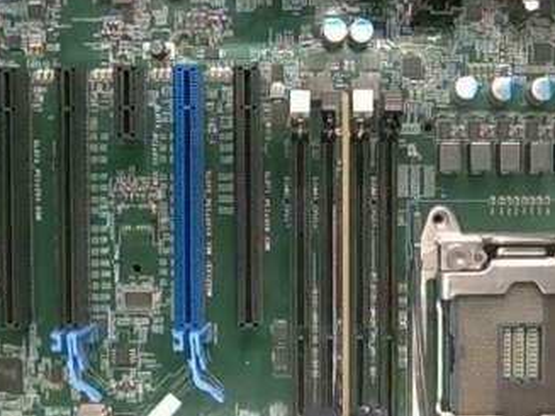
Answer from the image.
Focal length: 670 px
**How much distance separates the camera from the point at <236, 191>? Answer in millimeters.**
Approximately 233 mm.

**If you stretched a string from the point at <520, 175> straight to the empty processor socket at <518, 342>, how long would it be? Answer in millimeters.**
Approximately 59 mm.

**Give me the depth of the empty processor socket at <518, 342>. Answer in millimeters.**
Approximately 232 mm.

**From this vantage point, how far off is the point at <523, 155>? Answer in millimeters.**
Approximately 231 mm.

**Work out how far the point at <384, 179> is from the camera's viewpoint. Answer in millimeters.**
Approximately 229 mm.

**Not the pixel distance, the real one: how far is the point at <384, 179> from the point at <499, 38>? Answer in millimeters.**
Approximately 65 mm.

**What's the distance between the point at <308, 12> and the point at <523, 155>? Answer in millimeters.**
Approximately 91 mm.

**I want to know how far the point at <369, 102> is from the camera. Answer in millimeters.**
Approximately 215 mm.

